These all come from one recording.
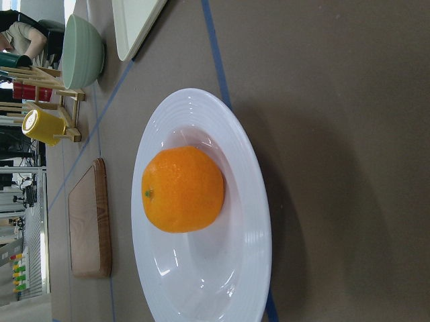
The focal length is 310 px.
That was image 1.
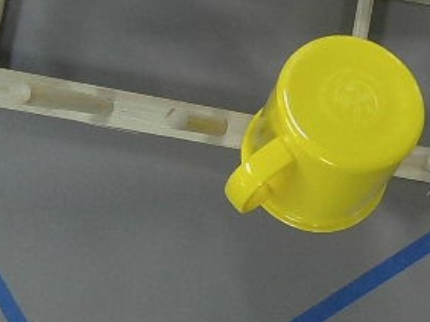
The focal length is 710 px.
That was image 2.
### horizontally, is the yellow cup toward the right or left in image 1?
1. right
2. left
2. left

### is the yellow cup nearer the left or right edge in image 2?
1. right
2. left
1. right

